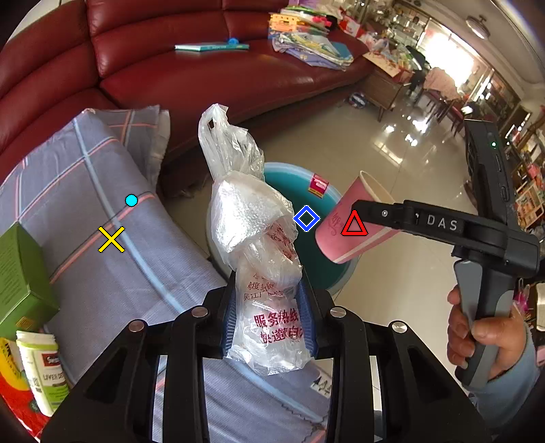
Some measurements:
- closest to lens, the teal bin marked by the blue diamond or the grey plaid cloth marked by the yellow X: The grey plaid cloth.
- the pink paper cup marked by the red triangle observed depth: 180 mm.
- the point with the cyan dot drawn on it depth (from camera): 208 mm.
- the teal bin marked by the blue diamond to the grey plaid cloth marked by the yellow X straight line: 347 mm.
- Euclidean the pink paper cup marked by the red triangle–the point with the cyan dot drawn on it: 241 mm.
